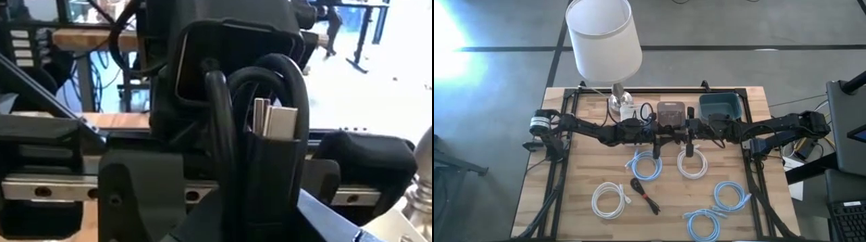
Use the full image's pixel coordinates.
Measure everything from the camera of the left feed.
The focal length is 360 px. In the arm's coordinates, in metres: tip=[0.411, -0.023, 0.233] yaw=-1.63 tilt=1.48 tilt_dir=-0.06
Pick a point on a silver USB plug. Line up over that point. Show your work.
Silver USB plug: at (273, 122)
Where the gripper would land: (263, 207)
Offset right in the image: about -0.001 m
Offset up in the image: about -0.013 m (as if seen from straight overhead; perspective puts the point's pixel above the landing spot)
Image right, in the arm's axes = (cos(yaw), sin(yaw)) = (cos(-1.63), sin(-1.63)) = (-0.059, -0.998)
Image up, in the arm's axes = (-sin(yaw), cos(yaw)) = (0.998, -0.059)
Move = offset right * image right + offset up * image up = -0.001 * (-0.059, -0.998) + (-0.013) * (0.998, -0.059) = (-0.013, 0.002) m
Goal = tip + move = (0.411, -0.023) + (-0.013, 0.002) = (0.398, -0.021) m
Length of the move = sqrt((-0.013)^2 + 0.002^2) = 0.013 m
Lined up before moving (within 0.02 m)? 0.013 < 0.02, so yes
